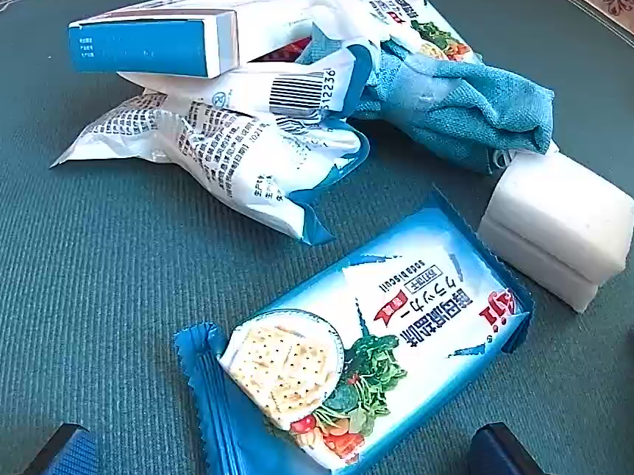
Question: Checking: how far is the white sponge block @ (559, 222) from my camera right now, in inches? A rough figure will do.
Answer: 5

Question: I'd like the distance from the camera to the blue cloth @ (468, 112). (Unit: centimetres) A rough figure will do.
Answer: 14

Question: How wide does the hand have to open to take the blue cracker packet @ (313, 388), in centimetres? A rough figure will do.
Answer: 5

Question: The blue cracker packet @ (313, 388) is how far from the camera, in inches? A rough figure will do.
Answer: 4

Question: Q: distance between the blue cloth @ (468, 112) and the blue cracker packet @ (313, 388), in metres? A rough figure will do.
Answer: 0.11

